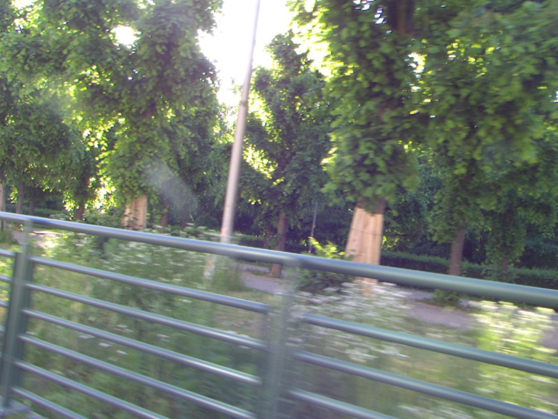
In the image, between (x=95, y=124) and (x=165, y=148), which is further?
(x=95, y=124)

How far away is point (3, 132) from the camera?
16159 mm

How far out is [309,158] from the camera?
17981mm

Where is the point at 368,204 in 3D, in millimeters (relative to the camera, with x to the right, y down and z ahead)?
(1731, -89, 9962)

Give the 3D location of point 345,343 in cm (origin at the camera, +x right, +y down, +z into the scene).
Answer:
(91, 177, 690)

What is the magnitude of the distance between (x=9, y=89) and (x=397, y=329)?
53.2 ft

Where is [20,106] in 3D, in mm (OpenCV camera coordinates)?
(-8491, -3223, 17371)

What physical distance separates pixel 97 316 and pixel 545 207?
812 inches

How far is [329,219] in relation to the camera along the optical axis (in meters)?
35.4

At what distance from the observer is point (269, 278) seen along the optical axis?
1903 cm

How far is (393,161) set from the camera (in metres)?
10.0

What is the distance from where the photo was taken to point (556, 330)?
12937 millimetres

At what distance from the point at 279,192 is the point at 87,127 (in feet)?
22.9

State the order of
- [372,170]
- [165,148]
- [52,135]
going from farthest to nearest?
1. [52,135]
2. [165,148]
3. [372,170]

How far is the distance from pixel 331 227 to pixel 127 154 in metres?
23.2

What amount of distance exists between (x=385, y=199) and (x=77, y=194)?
858 inches

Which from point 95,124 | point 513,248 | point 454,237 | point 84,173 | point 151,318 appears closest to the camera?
point 151,318

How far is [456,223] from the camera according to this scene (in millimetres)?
15576

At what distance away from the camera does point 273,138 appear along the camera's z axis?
61.5 ft

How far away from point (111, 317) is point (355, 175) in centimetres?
562

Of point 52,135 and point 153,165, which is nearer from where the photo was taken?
point 153,165

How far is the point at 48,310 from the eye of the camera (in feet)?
16.2

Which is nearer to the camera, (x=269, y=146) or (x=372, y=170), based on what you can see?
(x=372, y=170)
